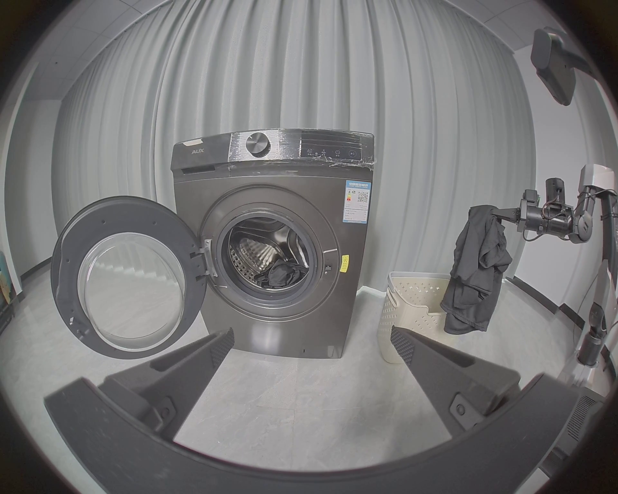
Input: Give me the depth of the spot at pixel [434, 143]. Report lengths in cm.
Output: About 77.6 centimeters
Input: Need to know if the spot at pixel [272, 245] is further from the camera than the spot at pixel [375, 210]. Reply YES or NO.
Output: NO
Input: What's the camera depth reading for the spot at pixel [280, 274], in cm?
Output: About 64.1 centimeters
